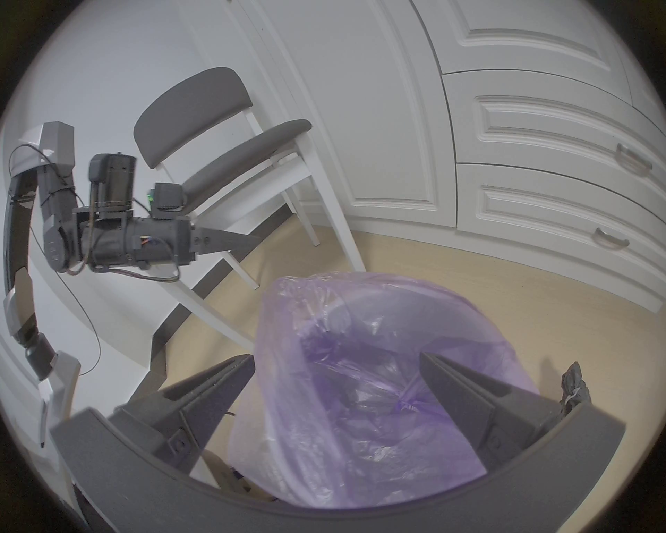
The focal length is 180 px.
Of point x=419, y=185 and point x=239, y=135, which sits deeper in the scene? Between point x=239, y=135 and point x=419, y=185, the one that lies farther from the camera is point x=239, y=135.
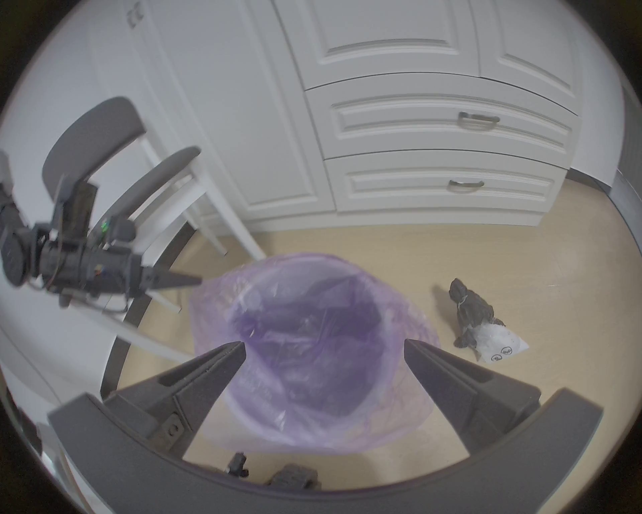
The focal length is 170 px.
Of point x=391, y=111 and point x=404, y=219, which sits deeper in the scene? Between point x=404, y=219 and point x=391, y=111, the one that lies farther from the camera is point x=404, y=219.
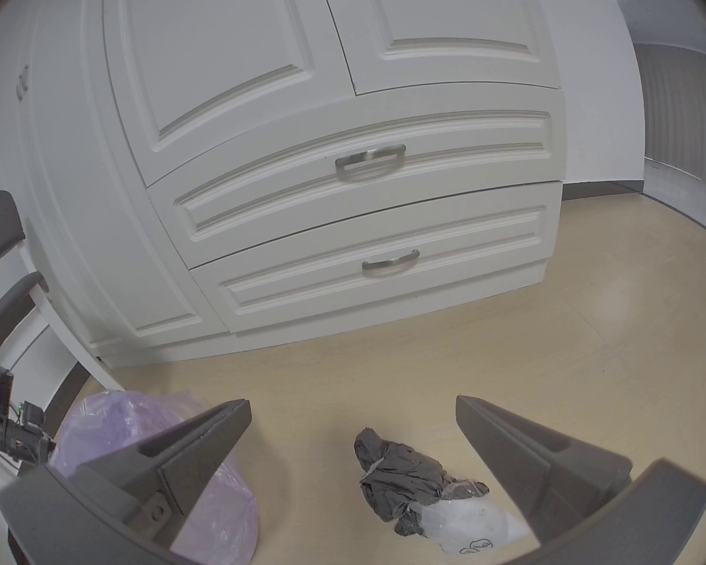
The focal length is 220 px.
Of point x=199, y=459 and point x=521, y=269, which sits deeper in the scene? Between point x=521, y=269 and point x=199, y=459, the one that lies farther from the camera is point x=521, y=269.
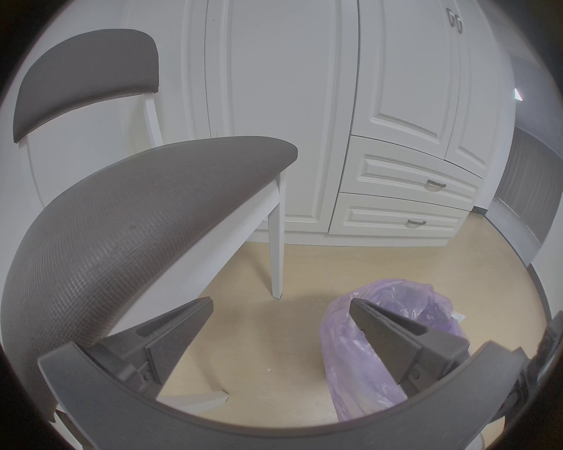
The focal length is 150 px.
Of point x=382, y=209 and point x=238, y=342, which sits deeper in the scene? Between point x=238, y=342 and point x=382, y=209, the one that lies farther from the camera is point x=382, y=209.
